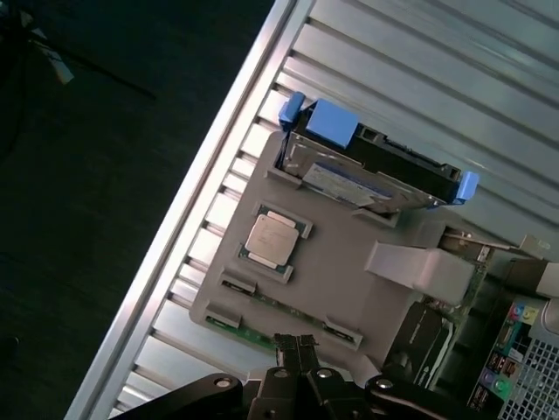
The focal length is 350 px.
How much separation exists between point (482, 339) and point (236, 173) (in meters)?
0.298

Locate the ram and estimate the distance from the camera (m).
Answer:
(249, 332), 0.325 m

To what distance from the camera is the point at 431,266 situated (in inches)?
8.24

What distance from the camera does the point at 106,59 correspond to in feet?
4.016

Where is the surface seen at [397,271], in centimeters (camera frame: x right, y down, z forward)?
(9.1, 4.4, 26.1)

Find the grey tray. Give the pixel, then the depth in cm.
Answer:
(349, 280), 34.2 cm

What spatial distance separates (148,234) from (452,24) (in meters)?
1.075

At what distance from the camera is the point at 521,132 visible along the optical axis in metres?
0.367

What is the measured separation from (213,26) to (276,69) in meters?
1.051

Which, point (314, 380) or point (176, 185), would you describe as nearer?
point (314, 380)

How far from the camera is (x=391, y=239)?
1.133 feet

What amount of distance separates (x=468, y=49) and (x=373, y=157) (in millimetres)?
269

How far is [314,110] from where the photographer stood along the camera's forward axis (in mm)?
206

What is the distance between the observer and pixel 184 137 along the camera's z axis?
1.207 m

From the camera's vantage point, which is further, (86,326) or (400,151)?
(86,326)

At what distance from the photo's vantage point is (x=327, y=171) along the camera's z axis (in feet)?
0.796

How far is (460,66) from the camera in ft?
1.203

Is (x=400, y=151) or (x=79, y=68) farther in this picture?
(x=79, y=68)

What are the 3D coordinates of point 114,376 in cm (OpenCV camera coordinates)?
(-16.4, 16.3, 34.2)
